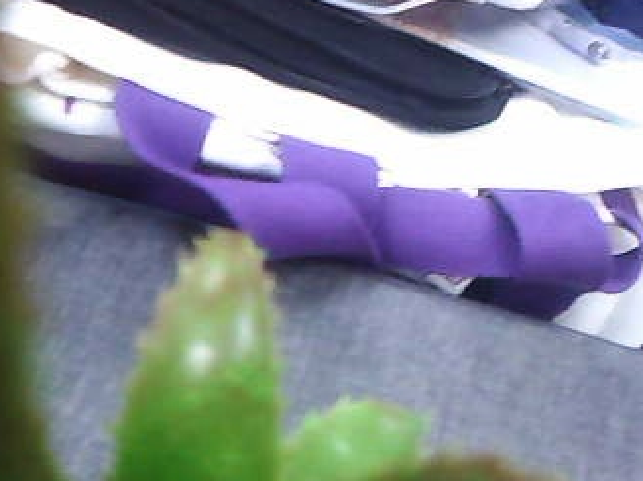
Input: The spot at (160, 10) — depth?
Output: 363 millimeters
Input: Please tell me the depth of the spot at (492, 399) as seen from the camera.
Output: 290 millimeters
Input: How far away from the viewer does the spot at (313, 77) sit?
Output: 365 millimeters
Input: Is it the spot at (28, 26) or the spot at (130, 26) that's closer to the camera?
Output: The spot at (28, 26)
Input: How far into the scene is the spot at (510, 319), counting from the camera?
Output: 312 millimeters
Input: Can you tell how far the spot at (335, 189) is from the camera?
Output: 282 millimeters
